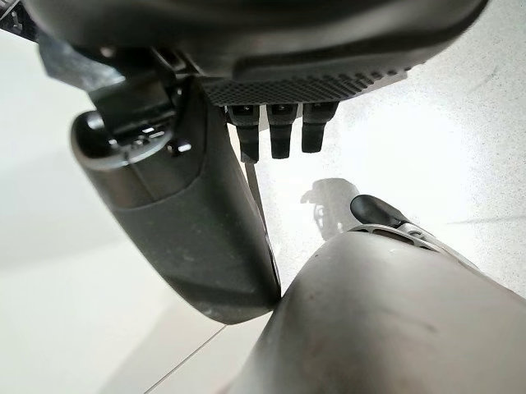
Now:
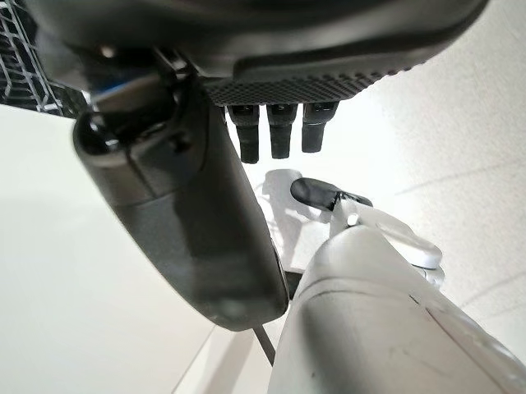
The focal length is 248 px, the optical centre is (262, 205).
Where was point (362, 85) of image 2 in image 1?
on the gripper
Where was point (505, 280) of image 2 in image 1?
out of view
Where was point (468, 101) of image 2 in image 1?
out of view
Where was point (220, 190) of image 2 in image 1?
on the gripper
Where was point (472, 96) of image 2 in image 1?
out of view
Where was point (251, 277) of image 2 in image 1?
on the gripper
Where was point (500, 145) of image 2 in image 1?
out of view
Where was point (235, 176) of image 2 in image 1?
on the gripper
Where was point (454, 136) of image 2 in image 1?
out of view
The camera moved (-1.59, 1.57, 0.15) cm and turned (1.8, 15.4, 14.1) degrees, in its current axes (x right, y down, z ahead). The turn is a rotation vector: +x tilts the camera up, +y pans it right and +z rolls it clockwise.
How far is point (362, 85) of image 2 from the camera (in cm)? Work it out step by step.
In image 1: it moves with the camera, so can't triangulate
Depth: about 6.8 cm
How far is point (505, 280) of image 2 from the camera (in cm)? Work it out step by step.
In image 1: out of view, so can't triangulate
Depth: about 62.1 cm
